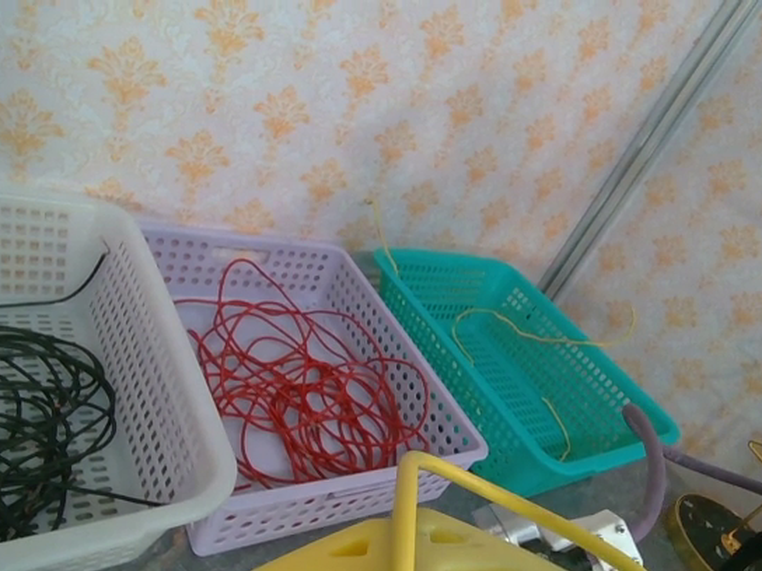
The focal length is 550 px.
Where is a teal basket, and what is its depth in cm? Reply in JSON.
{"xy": [514, 371], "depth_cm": 78.1}
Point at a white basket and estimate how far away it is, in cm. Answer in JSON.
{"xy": [30, 244], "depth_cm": 48.1}
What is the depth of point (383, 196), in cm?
68.1
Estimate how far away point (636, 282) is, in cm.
86.8
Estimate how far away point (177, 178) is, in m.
0.537
